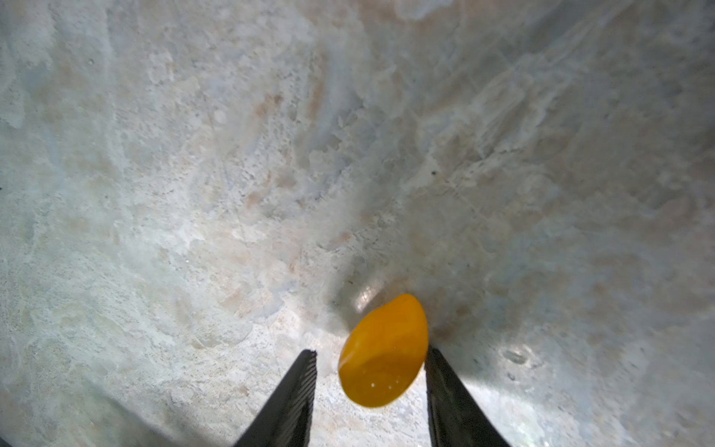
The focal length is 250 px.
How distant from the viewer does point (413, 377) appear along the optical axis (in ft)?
0.276

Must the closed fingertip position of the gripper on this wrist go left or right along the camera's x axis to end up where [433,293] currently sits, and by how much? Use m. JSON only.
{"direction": "right", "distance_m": 0.024}

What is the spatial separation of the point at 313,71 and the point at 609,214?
0.095 m

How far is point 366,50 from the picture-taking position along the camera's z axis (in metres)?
0.076

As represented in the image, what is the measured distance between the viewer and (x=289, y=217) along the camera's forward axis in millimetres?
99

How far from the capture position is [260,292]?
0.113 meters

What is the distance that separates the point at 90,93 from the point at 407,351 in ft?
0.558

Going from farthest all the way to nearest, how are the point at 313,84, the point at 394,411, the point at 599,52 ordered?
the point at 394,411, the point at 313,84, the point at 599,52

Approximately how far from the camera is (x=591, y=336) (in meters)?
0.078

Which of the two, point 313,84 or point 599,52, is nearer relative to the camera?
point 599,52

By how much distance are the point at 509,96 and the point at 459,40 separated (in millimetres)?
20

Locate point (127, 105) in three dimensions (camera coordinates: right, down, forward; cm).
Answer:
(-10.3, -4.7, 10.9)

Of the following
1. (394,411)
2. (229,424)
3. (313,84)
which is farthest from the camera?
(229,424)

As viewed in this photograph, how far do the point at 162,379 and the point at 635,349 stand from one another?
23.0 centimetres

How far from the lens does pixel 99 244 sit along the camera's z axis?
141 mm

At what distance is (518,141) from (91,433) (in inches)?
14.02

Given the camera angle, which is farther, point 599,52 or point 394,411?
point 394,411

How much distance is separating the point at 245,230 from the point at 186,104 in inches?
2.03

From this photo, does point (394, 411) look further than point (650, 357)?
Yes

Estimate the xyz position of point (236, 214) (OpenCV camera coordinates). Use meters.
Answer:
(-0.054, -0.003, 0.106)

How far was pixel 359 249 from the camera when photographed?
0.306 feet

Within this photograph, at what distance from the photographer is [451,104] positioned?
7.3 cm

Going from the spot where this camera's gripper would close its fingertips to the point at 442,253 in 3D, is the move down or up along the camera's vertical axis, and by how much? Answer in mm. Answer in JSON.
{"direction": "up", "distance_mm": 40}

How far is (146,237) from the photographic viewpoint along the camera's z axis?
12.7 cm

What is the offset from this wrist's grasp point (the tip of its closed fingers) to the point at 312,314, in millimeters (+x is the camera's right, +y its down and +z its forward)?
(-22, -13, 13)

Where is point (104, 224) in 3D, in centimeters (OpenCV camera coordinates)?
(-13.9, 0.2, 13.5)

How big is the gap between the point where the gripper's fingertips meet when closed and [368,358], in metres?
0.015
